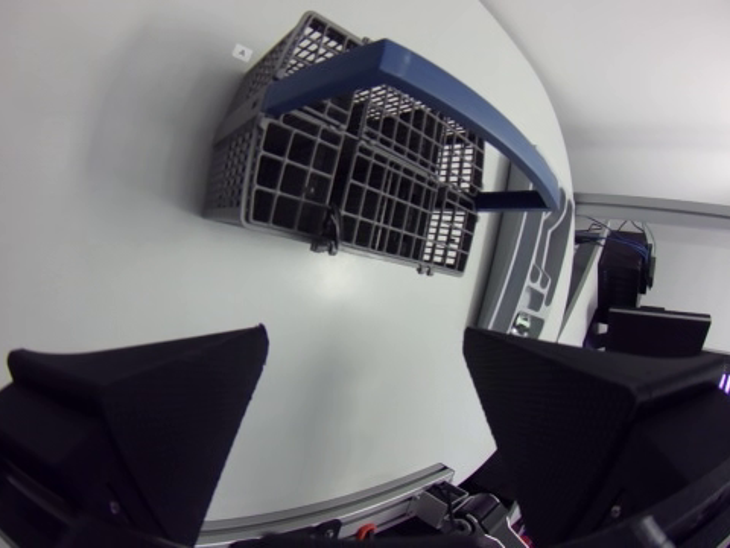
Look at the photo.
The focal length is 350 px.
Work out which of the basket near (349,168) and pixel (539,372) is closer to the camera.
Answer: pixel (539,372)
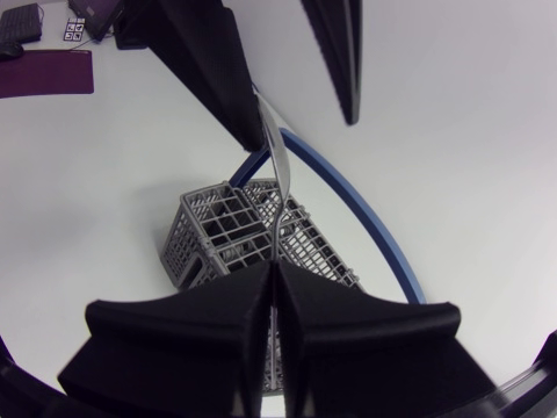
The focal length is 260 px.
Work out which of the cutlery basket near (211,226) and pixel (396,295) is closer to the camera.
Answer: the cutlery basket near (211,226)
